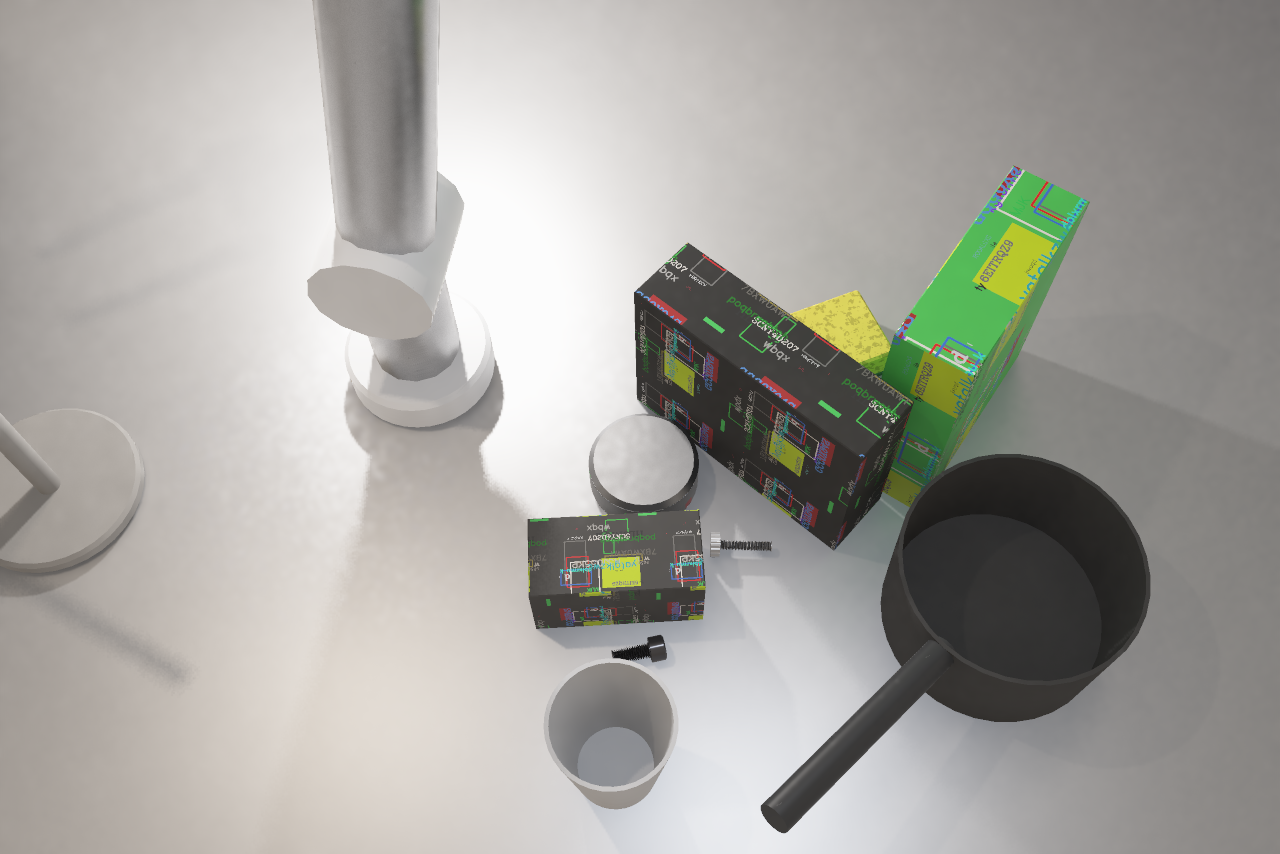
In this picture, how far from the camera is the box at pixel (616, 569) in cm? 91.2
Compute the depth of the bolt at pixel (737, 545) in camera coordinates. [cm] 97.9
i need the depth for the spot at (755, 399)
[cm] 90.2
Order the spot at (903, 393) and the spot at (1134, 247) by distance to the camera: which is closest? spot at (903, 393)
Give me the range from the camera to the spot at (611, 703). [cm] 88.7
